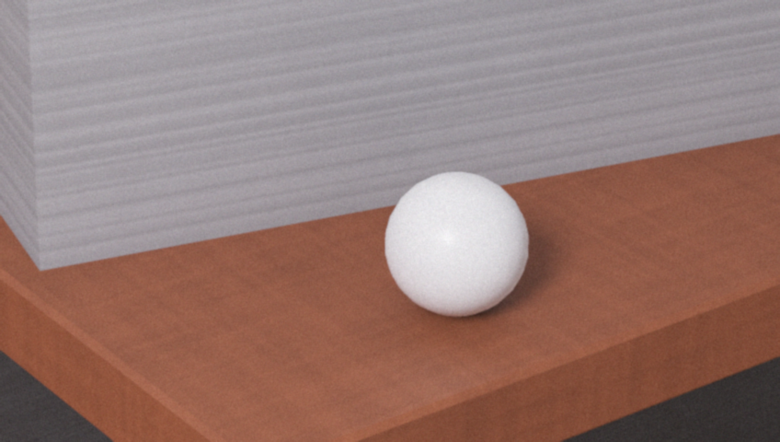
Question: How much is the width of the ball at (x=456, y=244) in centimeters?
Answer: 4.2

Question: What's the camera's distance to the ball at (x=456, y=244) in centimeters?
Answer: 86.7

